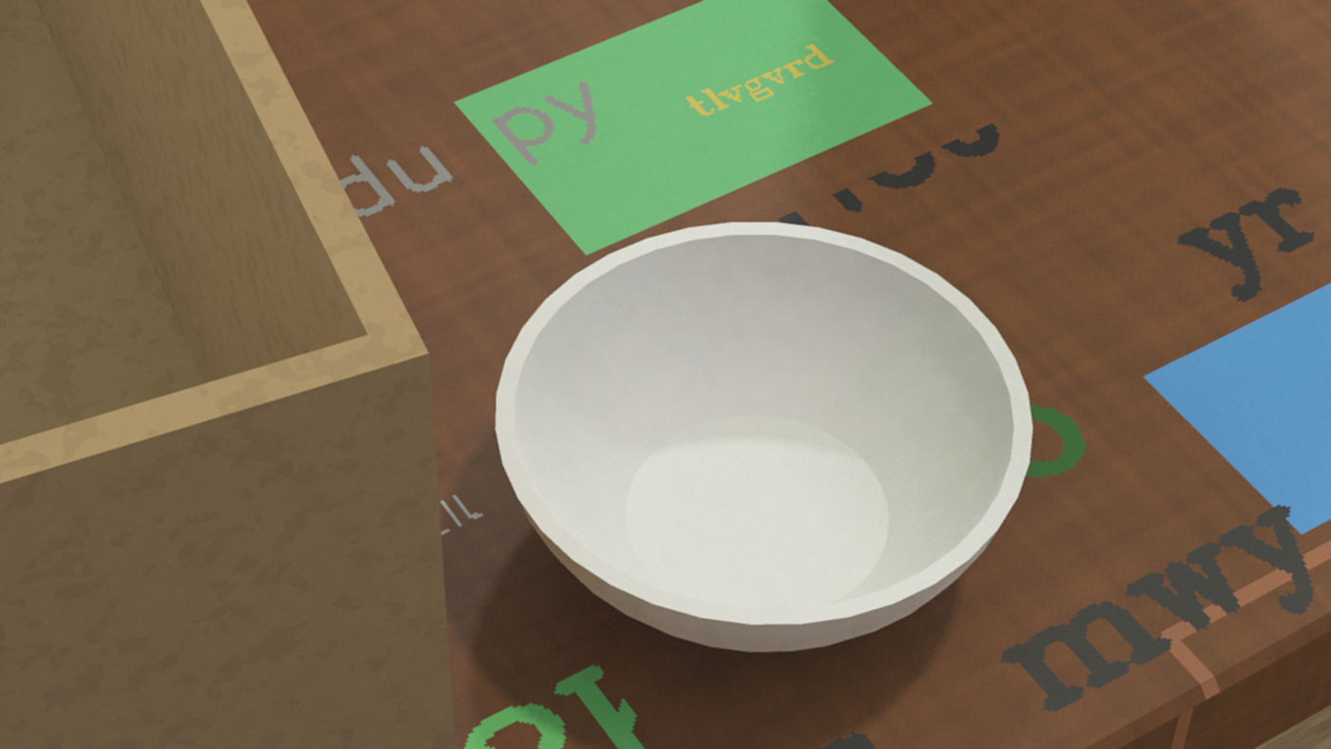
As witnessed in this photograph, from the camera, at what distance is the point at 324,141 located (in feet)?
1.798

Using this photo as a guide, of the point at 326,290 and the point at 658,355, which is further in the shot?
the point at 658,355

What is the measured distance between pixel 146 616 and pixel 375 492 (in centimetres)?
3.3

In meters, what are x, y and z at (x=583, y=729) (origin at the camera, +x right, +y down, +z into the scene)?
(-0.013, 0.057, 0.457)

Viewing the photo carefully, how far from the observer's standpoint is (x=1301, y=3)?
58.0cm

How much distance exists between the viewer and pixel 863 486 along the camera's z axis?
487 millimetres

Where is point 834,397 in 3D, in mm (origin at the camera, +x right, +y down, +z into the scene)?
(29, 4, 496)

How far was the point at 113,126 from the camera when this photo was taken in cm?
51.5

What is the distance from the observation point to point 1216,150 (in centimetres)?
55.0

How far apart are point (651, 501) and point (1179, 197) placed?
0.419ft

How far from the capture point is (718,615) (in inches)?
17.11

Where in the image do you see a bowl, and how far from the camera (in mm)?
[762,433], 494 mm

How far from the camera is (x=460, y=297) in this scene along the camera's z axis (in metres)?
0.521

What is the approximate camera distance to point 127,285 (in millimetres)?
517

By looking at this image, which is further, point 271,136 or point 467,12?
point 467,12

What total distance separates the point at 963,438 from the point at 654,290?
0.193 feet

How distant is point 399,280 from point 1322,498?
0.556 feet

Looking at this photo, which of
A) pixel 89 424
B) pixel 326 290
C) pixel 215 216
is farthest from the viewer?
pixel 215 216
